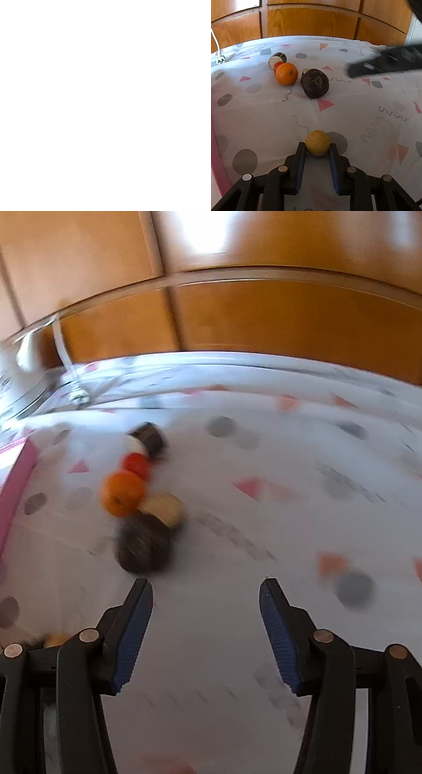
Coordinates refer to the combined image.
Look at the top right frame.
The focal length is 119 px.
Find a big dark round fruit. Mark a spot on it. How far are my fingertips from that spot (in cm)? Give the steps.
Where the fingertips would meet: pixel (316, 146), depth ≈ 13.1 cm
Big dark round fruit: pixel (315, 83), depth ≈ 16.8 cm
Forward = object depth − fingertip depth = 16.8 − 13.1 = 3.7 cm
Right of the fingertips ≈ -0.1 cm
Down from the fingertips ≈ -8.2 cm
Distance = √(forward² + right² + down²) = √(3.7² + (-0.1)² + (-8.2)²) = 9.0 cm
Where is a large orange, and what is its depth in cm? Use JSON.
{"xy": [286, 73], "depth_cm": 17.7}
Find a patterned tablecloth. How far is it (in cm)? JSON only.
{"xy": [271, 120], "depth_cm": 14.3}
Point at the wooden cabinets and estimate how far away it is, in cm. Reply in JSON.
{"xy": [309, 19], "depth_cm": 33.1}
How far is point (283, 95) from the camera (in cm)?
17.7
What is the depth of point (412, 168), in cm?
10.7
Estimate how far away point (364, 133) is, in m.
0.146
